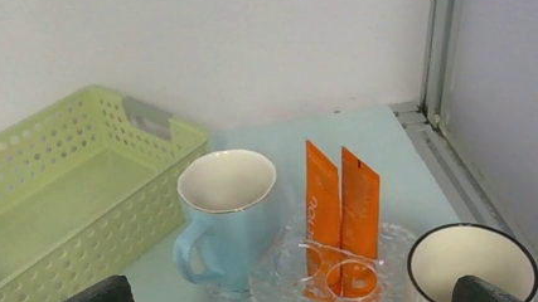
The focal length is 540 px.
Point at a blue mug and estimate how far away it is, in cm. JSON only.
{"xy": [226, 184], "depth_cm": 47.6}
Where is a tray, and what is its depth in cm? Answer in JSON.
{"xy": [33, 215], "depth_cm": 60.1}
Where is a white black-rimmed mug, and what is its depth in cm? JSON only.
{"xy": [463, 248], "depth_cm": 40.7}
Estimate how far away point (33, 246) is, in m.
0.57
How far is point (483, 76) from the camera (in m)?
0.62
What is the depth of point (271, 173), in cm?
44.9
